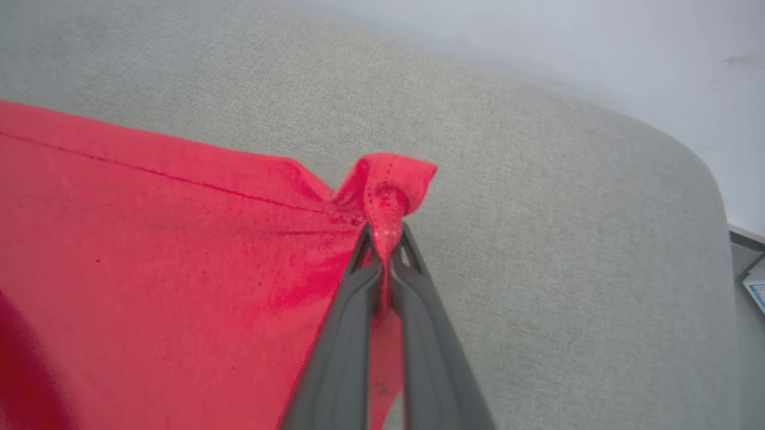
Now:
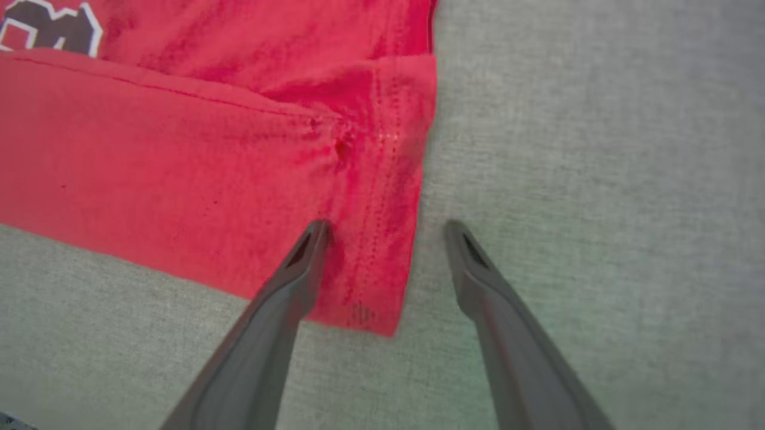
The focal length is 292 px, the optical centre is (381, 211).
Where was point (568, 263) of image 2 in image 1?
out of view
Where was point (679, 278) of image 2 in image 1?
out of view
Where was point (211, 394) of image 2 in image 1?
on the gripper
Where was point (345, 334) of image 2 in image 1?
out of view
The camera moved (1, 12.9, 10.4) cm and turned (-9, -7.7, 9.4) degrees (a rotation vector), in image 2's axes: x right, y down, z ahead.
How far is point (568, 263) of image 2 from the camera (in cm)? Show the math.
Same point in image 1: out of view, so can't triangulate
Depth ≈ 9.8 cm
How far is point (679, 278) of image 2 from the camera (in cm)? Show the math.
Same point in image 1: out of view, so can't triangulate
Depth ≈ 9.5 cm
